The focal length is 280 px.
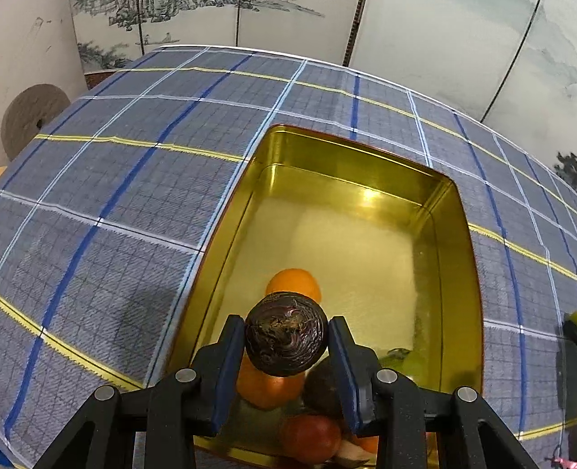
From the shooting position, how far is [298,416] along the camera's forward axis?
12.9cm

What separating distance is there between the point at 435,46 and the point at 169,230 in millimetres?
860

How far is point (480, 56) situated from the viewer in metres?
0.552

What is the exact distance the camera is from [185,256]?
7.73 inches

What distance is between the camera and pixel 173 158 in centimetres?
25.5

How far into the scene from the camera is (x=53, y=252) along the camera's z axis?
0.177 meters

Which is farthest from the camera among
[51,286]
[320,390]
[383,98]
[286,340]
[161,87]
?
[383,98]

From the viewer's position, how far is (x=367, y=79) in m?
0.447

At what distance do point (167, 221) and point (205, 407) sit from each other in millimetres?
178

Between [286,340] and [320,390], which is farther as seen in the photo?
[320,390]

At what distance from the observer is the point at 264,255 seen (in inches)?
8.01

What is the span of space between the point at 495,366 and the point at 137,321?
29.0 cm

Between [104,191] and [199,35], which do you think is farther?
[199,35]

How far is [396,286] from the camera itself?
8.04 inches

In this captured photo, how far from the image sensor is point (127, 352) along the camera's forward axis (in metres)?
0.148

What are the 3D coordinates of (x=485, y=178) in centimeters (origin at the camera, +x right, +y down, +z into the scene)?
(28.9, -8.6, 32.6)

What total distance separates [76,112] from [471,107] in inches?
40.54

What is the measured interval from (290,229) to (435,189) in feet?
0.474

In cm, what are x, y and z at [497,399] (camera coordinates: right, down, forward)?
(18.0, 13.6, 15.2)

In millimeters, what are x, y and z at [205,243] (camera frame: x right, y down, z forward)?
(-63, 7, 205)

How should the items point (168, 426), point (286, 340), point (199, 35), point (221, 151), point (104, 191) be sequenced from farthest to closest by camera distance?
point (199, 35), point (221, 151), point (104, 191), point (286, 340), point (168, 426)

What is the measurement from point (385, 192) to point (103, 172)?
0.946 feet

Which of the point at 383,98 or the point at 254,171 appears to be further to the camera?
the point at 383,98
